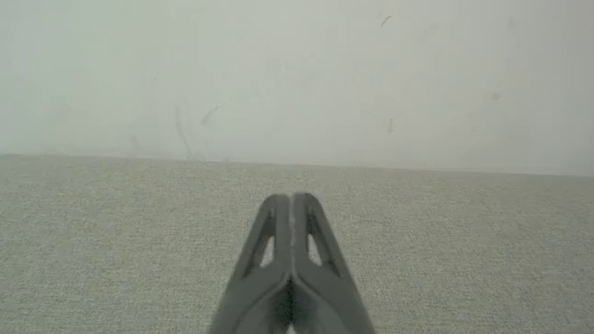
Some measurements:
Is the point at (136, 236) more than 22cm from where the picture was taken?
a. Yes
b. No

a

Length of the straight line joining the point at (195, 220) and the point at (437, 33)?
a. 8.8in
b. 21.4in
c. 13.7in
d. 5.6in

c

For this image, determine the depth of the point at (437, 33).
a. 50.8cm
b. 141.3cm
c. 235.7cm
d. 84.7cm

a

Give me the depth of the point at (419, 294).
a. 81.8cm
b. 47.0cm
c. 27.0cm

c

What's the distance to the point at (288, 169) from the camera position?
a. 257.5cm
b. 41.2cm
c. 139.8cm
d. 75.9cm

b

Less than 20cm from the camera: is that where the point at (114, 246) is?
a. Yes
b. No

b

